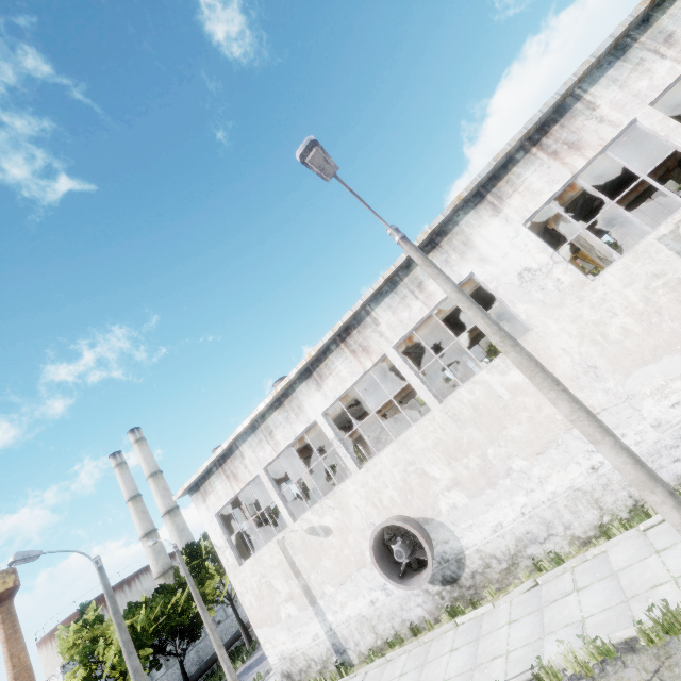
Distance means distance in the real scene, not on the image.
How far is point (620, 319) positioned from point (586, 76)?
23.5ft

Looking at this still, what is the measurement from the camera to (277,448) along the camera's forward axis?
14938mm

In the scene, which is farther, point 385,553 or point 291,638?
point 291,638

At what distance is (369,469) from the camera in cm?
1280

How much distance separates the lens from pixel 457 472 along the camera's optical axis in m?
11.3

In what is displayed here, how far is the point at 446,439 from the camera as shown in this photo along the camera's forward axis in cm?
1150

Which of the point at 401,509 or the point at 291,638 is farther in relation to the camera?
the point at 291,638

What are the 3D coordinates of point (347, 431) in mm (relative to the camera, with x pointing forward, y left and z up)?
(32000, -650, -8550)

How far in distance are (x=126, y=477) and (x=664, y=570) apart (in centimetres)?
6687

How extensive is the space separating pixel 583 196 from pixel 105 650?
43.6 meters

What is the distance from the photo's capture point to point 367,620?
41.5 ft

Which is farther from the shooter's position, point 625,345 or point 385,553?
point 385,553

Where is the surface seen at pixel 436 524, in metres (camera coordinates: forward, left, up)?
(11.57, -3.27, -6.24)

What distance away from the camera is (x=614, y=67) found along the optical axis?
9.61 meters

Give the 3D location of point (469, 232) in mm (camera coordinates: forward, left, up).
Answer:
(11344, -4307, 3598)

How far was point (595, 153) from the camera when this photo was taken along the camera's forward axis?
9758 millimetres

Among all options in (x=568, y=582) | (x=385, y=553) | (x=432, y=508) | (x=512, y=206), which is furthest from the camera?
(x=385, y=553)

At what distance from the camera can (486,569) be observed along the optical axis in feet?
35.4

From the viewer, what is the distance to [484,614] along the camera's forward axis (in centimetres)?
1006

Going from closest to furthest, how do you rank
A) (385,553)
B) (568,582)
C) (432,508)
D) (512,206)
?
(568,582) < (512,206) < (432,508) < (385,553)

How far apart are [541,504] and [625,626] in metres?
3.66

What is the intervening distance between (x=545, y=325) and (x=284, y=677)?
17.5m

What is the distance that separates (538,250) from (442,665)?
39.9 ft
